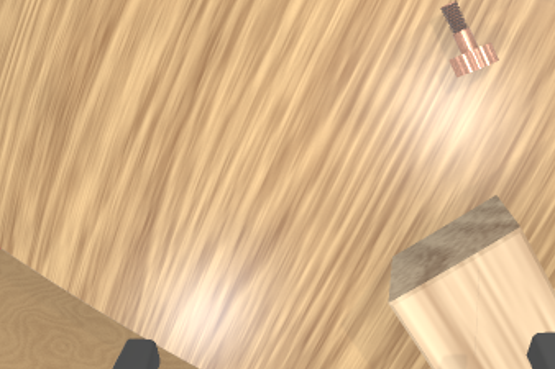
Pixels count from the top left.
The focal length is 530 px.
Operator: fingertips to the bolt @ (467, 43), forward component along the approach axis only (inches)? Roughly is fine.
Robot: Approximately 4in.
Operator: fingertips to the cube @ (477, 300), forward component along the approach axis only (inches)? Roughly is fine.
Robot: Approximately 2in.
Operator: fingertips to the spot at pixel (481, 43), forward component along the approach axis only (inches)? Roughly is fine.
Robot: Approximately 5in.
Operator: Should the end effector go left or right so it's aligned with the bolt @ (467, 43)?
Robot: The answer is right.
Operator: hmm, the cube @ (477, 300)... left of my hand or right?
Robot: For the cube @ (477, 300), it's right.
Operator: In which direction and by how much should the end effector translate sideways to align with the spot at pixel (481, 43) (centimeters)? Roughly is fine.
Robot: Roughly 6cm to the right.
